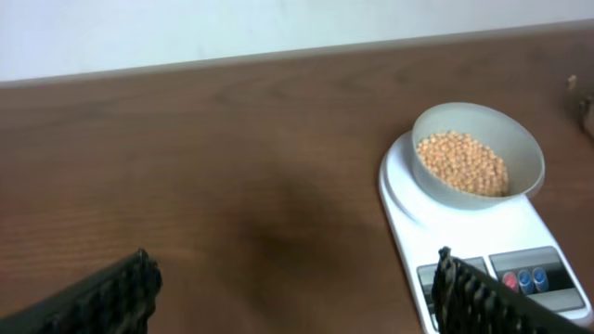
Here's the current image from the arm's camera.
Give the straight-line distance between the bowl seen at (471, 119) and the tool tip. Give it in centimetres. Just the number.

30.8

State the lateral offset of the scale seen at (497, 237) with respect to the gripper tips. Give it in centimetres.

right by 19.6

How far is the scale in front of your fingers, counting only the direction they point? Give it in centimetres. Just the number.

16.4

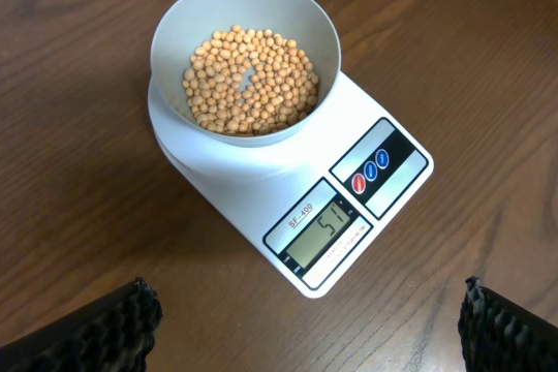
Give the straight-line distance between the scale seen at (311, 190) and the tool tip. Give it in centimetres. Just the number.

16.5

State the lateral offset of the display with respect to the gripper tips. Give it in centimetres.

right by 0.9

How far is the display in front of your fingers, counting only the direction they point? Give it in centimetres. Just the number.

14.3

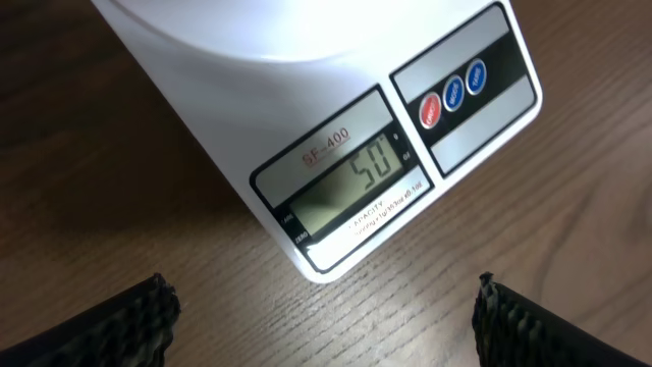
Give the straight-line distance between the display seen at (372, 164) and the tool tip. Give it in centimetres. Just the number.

6.8

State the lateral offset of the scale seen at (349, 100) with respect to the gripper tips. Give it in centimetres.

right by 0.9

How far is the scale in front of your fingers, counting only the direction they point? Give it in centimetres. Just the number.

6.8

